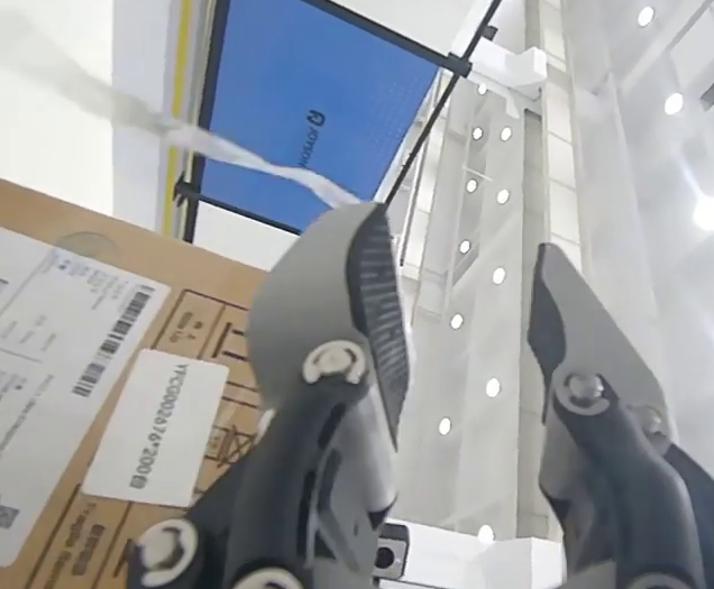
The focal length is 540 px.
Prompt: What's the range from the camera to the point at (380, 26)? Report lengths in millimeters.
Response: 2403

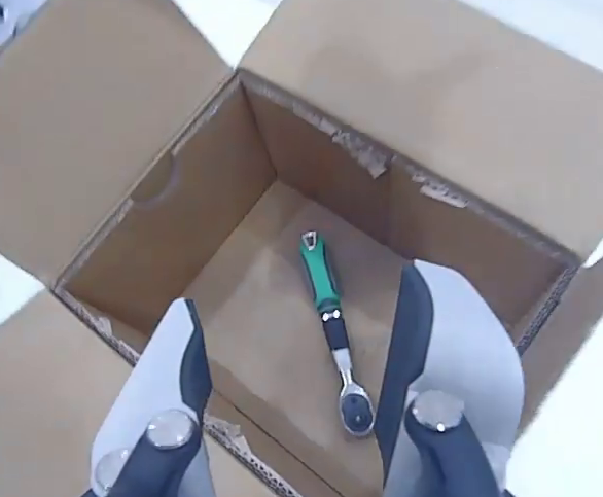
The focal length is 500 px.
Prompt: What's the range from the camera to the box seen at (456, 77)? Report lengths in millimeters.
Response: 363

